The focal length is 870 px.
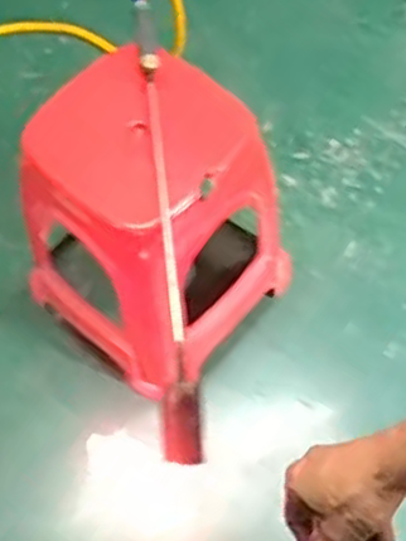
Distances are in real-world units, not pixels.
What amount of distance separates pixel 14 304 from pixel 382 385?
0.653 m

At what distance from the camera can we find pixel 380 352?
152.9 centimetres

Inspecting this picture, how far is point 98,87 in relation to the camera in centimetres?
121.6

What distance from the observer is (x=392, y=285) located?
1.552 meters

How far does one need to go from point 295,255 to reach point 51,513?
61.3cm

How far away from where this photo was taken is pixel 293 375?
1511 mm

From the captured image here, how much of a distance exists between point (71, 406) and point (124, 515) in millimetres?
198

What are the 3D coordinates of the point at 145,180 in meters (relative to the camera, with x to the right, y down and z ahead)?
(-0.077, -0.120, 1.158)

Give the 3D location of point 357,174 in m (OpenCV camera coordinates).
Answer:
(0.291, -0.183, 1.663)

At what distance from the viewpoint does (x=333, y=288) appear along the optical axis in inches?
61.54

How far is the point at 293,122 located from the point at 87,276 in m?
0.539

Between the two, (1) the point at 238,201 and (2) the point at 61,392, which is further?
(2) the point at 61,392

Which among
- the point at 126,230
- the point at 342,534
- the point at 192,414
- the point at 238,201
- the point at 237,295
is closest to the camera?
the point at 342,534

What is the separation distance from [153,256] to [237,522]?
20.48 inches

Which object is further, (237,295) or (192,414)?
(237,295)

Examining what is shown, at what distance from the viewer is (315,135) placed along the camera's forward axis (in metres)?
1.733

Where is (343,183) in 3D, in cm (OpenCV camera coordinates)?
(26.4, -16.6, 165.9)

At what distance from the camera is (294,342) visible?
1532 mm

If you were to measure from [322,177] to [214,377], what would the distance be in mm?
444

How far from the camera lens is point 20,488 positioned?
1465 mm

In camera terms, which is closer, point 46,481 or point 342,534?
point 342,534

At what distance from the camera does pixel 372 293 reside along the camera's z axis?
1.555 m

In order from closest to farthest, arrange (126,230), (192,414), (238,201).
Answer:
(192,414) < (126,230) < (238,201)
